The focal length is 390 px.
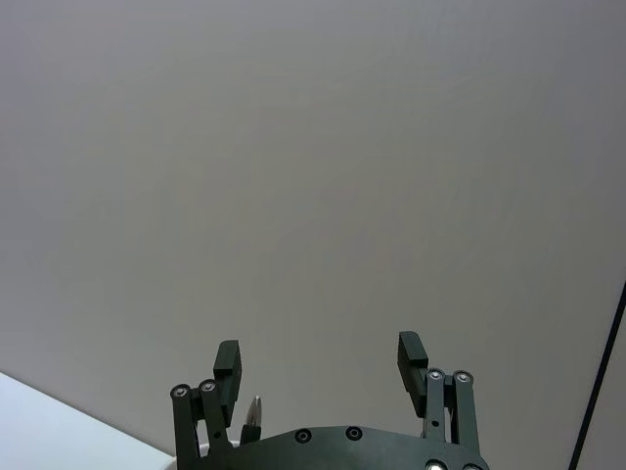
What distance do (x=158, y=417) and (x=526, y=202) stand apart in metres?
0.375

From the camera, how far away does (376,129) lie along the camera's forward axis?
0.979ft

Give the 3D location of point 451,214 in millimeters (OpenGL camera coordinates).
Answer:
(104, 15, -283)

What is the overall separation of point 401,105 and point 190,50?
7.83 inches

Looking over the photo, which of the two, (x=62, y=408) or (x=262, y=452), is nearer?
(x=262, y=452)

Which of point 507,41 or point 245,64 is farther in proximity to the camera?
point 245,64

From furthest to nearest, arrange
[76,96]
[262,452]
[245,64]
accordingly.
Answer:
[76,96] → [245,64] → [262,452]

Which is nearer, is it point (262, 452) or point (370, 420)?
point (262, 452)

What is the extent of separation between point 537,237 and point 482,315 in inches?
2.63

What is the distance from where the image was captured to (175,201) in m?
0.358

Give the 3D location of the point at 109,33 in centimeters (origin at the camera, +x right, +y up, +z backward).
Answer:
(-19.8, 19.8, -37.4)

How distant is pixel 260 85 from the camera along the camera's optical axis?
327 millimetres

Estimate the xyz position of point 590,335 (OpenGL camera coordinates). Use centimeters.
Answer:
(18.8, -6.8, -25.7)

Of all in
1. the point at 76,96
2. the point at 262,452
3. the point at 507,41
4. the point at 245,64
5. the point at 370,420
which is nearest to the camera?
the point at 262,452

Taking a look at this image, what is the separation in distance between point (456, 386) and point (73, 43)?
0.459m

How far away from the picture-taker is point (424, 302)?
0.291 metres

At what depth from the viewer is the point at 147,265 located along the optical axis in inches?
14.59

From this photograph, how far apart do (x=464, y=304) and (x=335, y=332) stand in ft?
0.333

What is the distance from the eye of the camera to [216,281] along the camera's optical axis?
347 millimetres

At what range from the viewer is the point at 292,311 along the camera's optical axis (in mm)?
325

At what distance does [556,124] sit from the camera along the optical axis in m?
0.260

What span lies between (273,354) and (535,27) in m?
0.316

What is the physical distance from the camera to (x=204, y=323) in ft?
1.158
